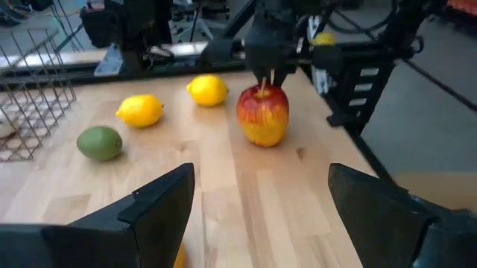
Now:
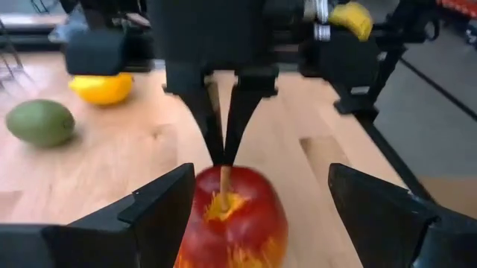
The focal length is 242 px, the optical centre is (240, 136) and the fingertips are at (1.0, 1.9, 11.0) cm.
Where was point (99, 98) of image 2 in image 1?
[139, 122]
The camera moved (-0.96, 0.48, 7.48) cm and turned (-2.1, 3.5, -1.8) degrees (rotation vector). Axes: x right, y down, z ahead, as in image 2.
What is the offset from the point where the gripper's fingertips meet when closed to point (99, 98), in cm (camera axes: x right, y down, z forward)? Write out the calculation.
Same point in image 1: (139, 122)
Lens distortion: small
Corrected for the turn = (139, 122) rotated by (2.1, -3.5, 1.8) degrees = (121, 109)
Disparity in x = 121 - 99 = 22 px
Pixels from centre = 121 - 240 = -119 px
Depth = (focal length * move right - pixels from centre * move ahead) / disparity = (242 * (-0.96) - (-119) * 7.48) / 22 = (-232.32 - (-890.12)) / 22 = 657.8 / 22 = 29.9 cm
Right of the camera: about -17.6 cm
Down from the camera: about -4.7 cm
From the fingertips = (right, down, depth) - fingertips = (-17.6, -4.7, 29.9) - (1.0, 1.9, 11.0) = (-18.6, -6.6, 18.9) cm
Between the fingers? no
